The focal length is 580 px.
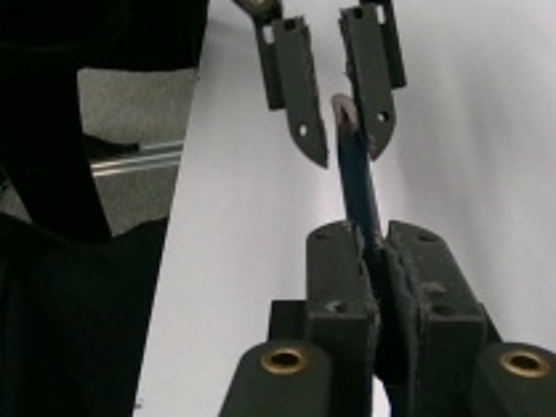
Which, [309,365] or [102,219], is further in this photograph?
[102,219]

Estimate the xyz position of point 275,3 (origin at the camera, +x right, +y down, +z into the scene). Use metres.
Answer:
(0.000, -0.052, 0.149)

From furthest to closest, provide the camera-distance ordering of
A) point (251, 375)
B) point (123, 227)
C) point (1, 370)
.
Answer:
point (123, 227)
point (1, 370)
point (251, 375)

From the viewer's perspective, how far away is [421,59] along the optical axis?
1.024 feet

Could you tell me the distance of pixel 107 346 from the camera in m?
0.326

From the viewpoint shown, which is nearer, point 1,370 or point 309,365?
point 309,365

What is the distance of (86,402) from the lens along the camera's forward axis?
0.303 m

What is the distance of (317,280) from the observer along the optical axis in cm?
8.5

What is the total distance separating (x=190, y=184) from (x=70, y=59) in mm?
133

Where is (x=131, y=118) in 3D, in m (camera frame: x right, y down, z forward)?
(-0.370, -0.230, 1.511)

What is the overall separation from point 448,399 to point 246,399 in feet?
0.095

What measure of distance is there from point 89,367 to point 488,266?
219mm

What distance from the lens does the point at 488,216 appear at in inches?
9.04

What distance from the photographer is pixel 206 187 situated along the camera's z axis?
11.10 inches

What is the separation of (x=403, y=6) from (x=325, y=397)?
0.331 metres

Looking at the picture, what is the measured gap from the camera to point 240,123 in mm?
310

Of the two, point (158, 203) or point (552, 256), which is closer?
point (552, 256)

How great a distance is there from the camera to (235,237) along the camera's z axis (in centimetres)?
25.6

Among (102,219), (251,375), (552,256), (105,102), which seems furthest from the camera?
(105,102)

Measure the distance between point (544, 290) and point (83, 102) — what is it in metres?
1.572

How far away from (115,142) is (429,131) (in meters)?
1.285

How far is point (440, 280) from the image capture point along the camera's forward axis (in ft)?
0.272

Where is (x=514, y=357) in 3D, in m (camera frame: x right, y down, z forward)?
(0.029, 0.018, 0.069)
